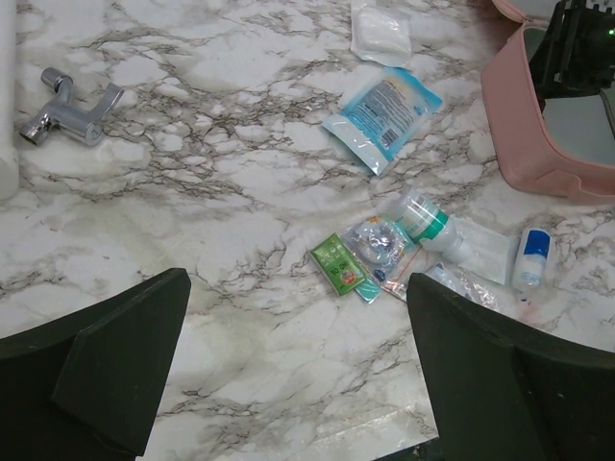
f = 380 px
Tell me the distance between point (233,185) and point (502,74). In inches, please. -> 16.1in
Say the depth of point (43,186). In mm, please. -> 361mm
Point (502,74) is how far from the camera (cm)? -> 52.5cm
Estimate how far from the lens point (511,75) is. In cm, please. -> 50.5cm
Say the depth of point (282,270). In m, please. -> 0.398m
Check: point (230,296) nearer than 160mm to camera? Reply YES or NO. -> NO
